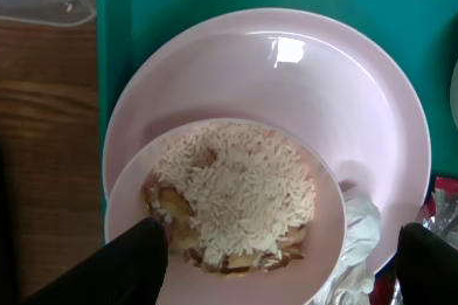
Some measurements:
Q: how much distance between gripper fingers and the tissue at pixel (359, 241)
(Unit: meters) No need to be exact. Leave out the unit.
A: 0.14
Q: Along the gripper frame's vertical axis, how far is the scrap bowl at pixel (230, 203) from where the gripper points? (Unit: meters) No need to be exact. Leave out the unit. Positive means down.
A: 0.07
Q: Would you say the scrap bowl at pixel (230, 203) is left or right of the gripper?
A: left
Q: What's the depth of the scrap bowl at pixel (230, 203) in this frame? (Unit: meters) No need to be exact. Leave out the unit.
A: 0.21
